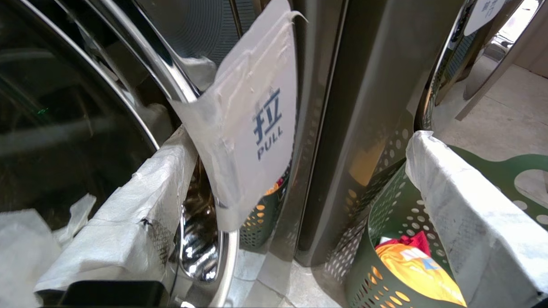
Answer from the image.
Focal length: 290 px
(1) I need to know which of the point at (435, 246) and the point at (358, 172) is farther from the camera.
Solution: The point at (435, 246).
(2) I need to know which of the point at (409, 216) and the point at (371, 137) is farther from the camera.
Solution: The point at (409, 216).
(3) I need to know which of the point at (408, 78) and the point at (351, 190) is farther from the camera.
Solution: The point at (351, 190).
(4) Where along the depth axis is the point at (414, 206), counting from the camera?
Solution: 541 millimeters.
